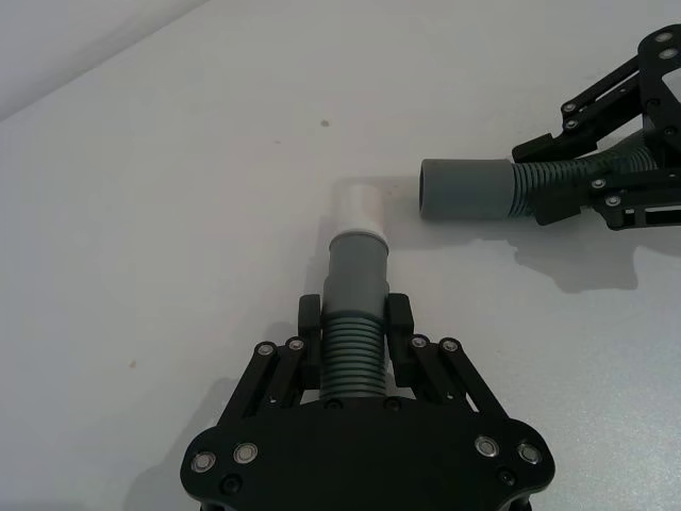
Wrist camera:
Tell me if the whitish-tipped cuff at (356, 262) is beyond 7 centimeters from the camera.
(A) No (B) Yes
(B)
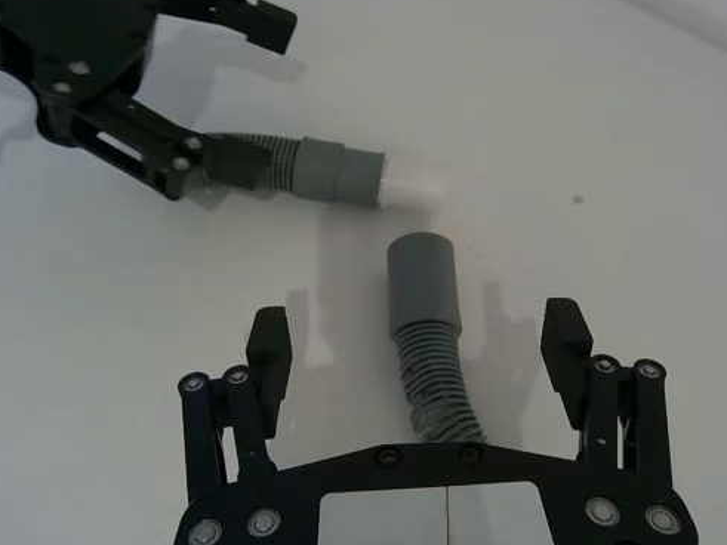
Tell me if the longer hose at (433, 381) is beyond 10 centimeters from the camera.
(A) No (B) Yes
(B)
